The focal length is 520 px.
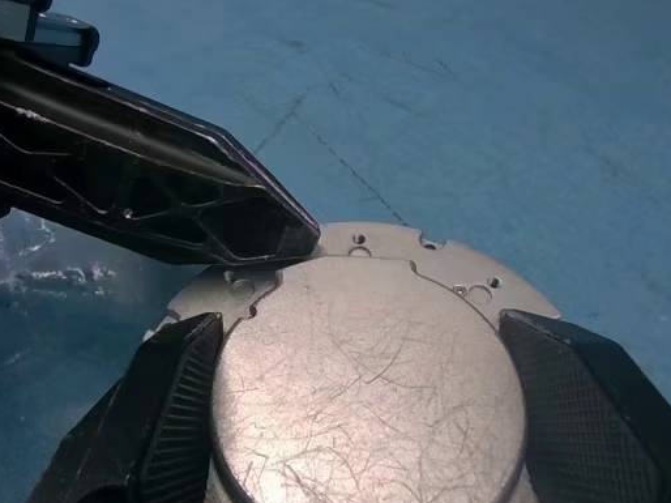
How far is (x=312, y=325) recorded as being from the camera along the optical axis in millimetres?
99

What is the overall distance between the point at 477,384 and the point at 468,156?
13.1 cm

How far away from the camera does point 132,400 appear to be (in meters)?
0.070

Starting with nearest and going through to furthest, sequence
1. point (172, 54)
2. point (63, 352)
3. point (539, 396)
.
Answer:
point (539, 396), point (63, 352), point (172, 54)

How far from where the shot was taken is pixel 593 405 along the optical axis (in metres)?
0.074

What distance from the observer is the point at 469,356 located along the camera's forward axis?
0.095 m

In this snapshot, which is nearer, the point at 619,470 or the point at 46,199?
the point at 619,470

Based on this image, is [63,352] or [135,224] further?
[63,352]

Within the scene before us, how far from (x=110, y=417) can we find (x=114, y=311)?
9.6 centimetres

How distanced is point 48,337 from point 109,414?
0.098 metres

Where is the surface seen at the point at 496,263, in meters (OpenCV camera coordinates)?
(0.036, 0.003, 0.119)

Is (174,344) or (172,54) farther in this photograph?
(172,54)

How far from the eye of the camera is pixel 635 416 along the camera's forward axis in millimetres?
68

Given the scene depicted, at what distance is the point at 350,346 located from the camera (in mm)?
96

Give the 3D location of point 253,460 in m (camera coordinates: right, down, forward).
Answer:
(-0.013, 0.034, 0.081)

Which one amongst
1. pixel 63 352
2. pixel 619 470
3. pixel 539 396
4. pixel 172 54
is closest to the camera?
pixel 619 470

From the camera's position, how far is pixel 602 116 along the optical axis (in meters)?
0.225

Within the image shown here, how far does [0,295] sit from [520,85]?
22.3cm

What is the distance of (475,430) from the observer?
0.282ft

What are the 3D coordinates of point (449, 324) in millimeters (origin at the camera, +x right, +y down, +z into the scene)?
(22, 14, 100)

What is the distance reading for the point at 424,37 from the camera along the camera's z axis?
0.260 metres

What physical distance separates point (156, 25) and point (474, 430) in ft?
0.823

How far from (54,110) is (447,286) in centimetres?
8.2
